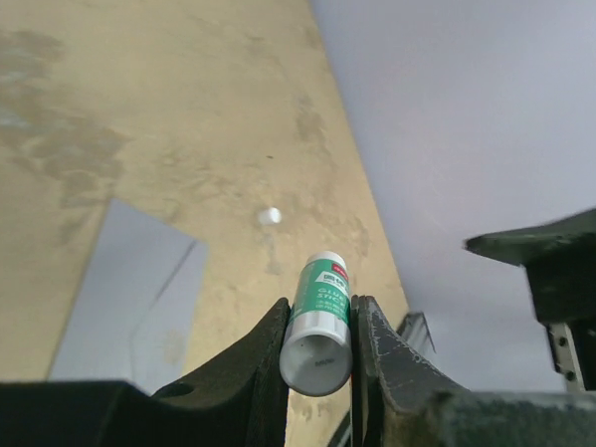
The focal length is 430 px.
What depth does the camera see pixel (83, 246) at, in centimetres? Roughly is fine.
37

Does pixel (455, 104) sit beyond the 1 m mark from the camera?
no

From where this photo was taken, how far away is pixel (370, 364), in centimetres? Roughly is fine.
9

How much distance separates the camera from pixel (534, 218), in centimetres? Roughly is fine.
72

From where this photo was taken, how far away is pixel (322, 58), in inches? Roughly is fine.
31

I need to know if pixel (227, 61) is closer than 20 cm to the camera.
no

